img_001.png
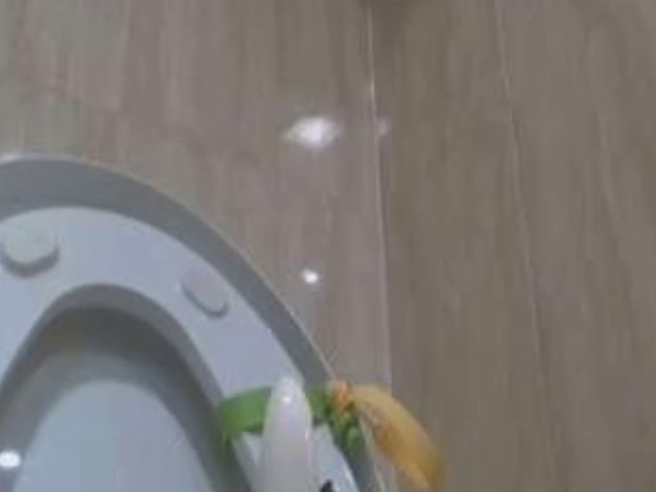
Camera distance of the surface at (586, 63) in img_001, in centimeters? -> 82 centimetres.
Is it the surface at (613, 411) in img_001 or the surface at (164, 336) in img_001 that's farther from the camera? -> The surface at (613, 411) in img_001.
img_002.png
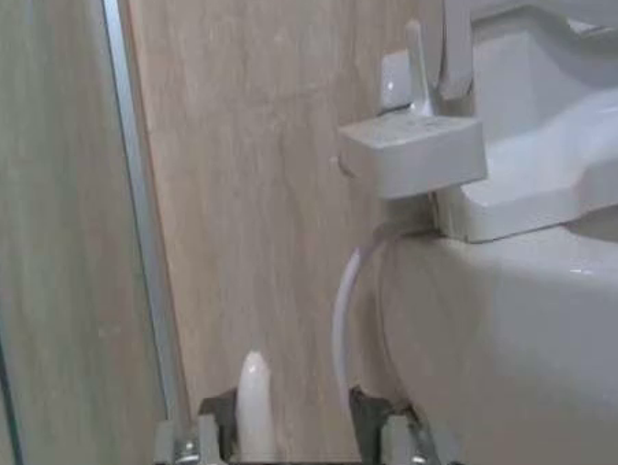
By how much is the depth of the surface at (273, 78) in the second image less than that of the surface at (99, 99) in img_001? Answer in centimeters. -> 12 centimetres.
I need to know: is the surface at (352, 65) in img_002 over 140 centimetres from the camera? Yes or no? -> No.
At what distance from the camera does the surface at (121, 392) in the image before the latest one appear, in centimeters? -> 49 centimetres.
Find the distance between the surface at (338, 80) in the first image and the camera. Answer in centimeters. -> 114 centimetres.
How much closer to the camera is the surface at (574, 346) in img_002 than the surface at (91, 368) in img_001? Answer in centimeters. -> 21 centimetres.
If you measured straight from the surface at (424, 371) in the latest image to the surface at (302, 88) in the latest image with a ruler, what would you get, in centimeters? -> 43 centimetres.
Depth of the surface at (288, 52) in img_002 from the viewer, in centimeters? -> 76 centimetres.
